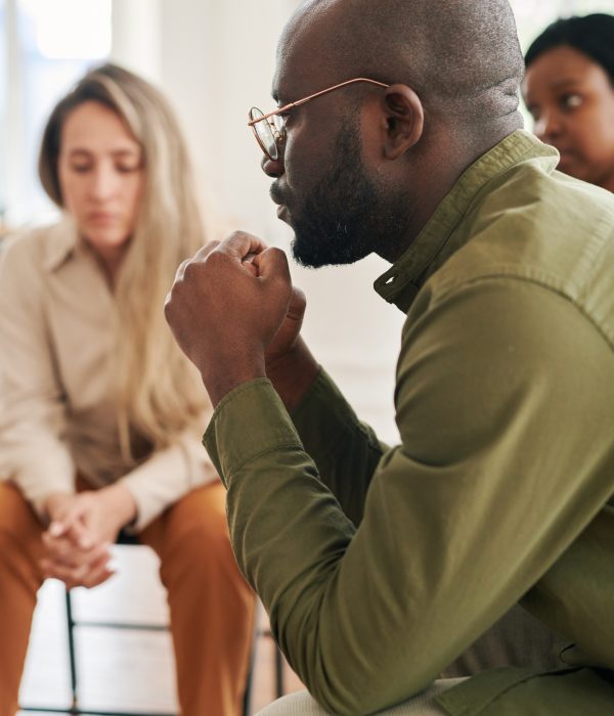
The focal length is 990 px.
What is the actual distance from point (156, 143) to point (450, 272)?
4.44 feet

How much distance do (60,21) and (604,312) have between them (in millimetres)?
3482

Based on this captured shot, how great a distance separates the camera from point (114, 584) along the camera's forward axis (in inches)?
109

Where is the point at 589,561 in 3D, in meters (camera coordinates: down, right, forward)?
(0.16, 0.23, 0.80)

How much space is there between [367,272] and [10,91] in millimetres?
1665

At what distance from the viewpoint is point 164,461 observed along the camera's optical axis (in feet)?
6.14

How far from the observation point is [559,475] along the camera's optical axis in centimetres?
74

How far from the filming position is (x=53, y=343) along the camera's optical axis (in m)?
2.06

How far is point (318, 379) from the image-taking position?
122 cm

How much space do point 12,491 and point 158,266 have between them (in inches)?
20.5

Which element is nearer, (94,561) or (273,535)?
(273,535)

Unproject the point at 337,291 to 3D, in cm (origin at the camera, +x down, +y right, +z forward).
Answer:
(-22, 10, 320)

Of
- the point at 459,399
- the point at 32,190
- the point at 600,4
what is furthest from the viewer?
the point at 32,190

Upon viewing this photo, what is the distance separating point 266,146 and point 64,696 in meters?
1.47

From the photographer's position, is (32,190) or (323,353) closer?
(323,353)

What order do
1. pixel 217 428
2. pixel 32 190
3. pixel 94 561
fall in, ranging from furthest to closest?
pixel 32 190
pixel 94 561
pixel 217 428

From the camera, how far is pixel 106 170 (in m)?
2.02

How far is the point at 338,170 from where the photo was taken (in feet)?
3.19

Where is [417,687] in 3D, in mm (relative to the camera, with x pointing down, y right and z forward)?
(269, 90, 811)

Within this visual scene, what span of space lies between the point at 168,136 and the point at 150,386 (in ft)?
1.72

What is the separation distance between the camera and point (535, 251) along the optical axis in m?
0.76

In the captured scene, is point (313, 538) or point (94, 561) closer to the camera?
point (313, 538)

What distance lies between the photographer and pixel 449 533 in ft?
2.38
